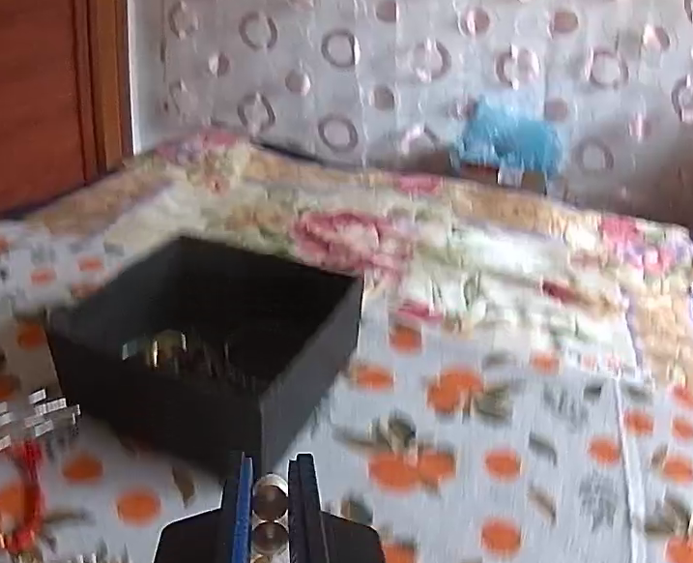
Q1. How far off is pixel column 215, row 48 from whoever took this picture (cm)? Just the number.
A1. 214.6

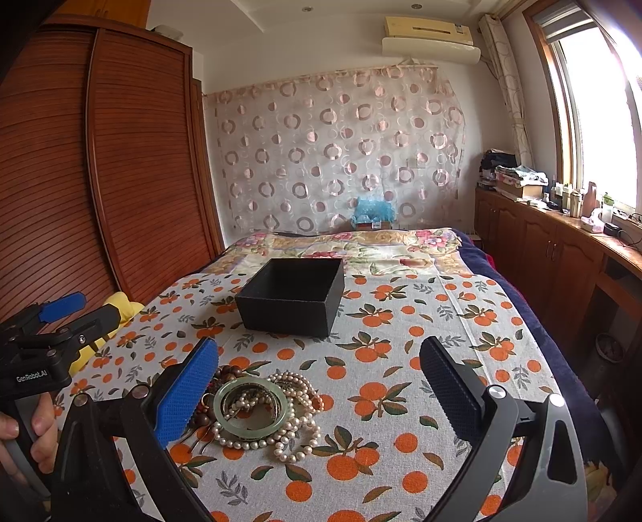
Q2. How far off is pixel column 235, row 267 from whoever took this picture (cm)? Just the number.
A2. 120.0

